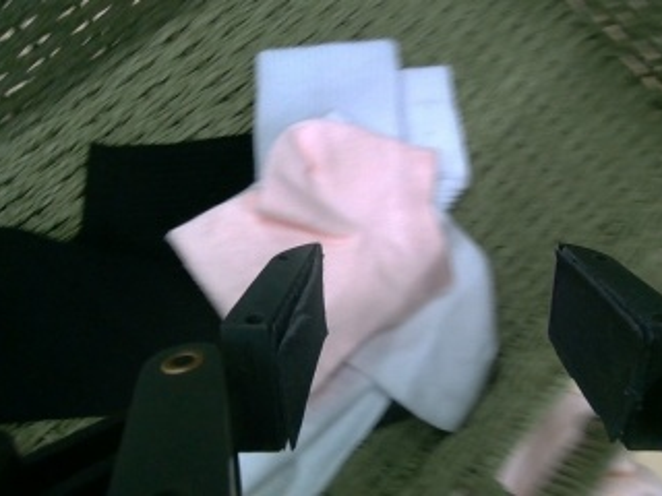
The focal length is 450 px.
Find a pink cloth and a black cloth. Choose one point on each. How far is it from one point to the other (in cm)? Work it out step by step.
Pink cloth: pixel (342, 197), depth ≈ 19.0 cm
Black cloth: pixel (73, 306), depth ≈ 18.2 cm
Gap in the image plane ≈ 11.8 cm
Depth gap = 19.0 - 18.2 = 0.8 cm
Distance = √(gap in the image plane² + depth gap²) = √(11.8² + 0.8²) = 11.8 cm
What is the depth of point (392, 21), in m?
0.246
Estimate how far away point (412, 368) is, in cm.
19.5
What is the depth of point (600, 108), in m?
0.259
